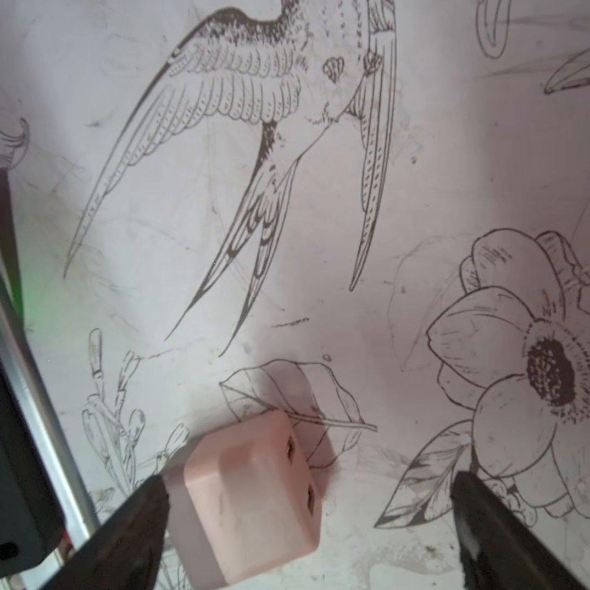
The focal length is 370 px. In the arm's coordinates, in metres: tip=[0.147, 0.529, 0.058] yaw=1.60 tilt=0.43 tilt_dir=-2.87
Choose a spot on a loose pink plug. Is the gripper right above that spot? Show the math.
Loose pink plug: pixel (249, 512)
Where the gripper would land: (326, 426)
Error right in the picture: about -0.022 m
Error up in the picture: about -0.016 m
Picture right, in the arm's axes = (cos(yaw), sin(yaw)) = (cos(1.60), sin(1.60)) = (-0.029, 1.000)
Picture up, in the arm's axes = (-sin(yaw), cos(yaw)) = (-1.000, -0.029)
Move = error right * picture right + error up * picture up = -0.022 * (-0.029, 1.000) + (-0.016) * (-1.000, -0.029) = (0.017, -0.022) m
New position = tip + move = (0.147, 0.529) + (0.017, -0.022) = (0.164, 0.507) m
Distance to move = sqrt(0.017^2 + (-0.022)^2) = 0.028 m
Lined up (within 0.02 m)? 0.028 >= 0.02, so no
